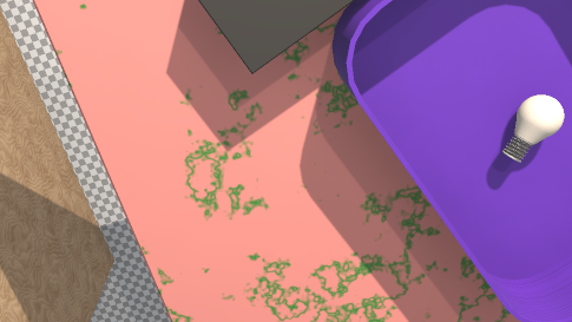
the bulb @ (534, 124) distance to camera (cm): 39.2
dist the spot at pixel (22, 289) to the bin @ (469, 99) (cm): 77.7
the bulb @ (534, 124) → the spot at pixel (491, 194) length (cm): 6.2
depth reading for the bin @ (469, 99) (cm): 40.9
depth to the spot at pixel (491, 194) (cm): 43.2
